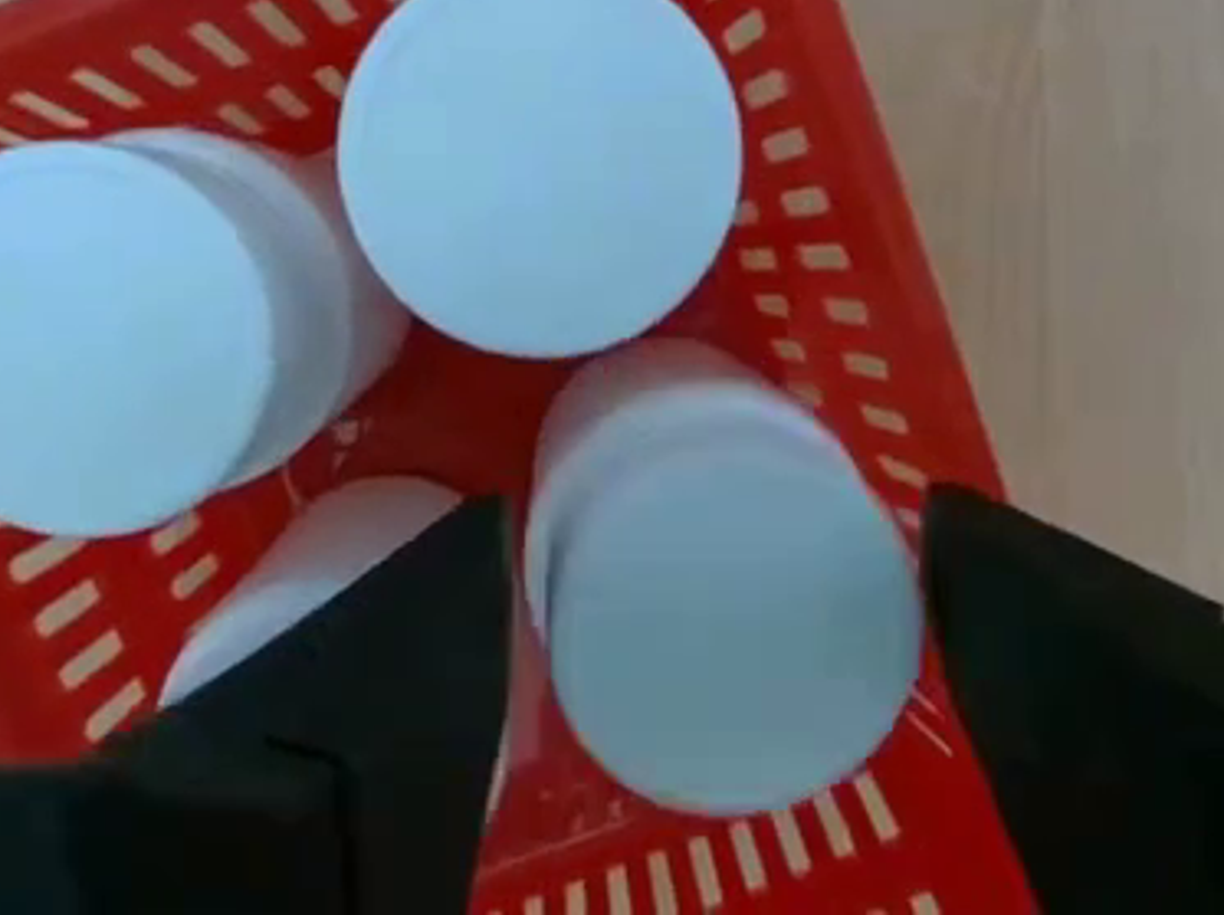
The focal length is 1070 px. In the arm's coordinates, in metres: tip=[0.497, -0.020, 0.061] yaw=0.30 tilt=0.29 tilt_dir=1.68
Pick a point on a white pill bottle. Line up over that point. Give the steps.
White pill bottle: at (723, 605)
Going straight down, the gripper lands at: (710, 519)
Offset right in the image ≈ -0.001 m
Offset up in the image ≈ -0.004 m
Image right, in the arm's axes = (cos(yaw), sin(yaw)) = (cos(0.30), sin(0.30)) = (0.955, 0.296)
Image up, in the arm's axes = (-sin(yaw), cos(yaw)) = (-0.296, 0.955)
Move = offset right · image right + offset up · image up = -0.001 · (0.955, 0.296) + (-0.004) · (-0.296, 0.955) = (0.000, -0.004) m
New position = tip + move = (0.497, -0.020) + (0.000, -0.004) = (0.497, -0.024) m
Length of the move = √(0.000² + (-0.004)²) = 0.004 m
Already lined up (within 0.02 m)? 0.004 < 0.02, so yes
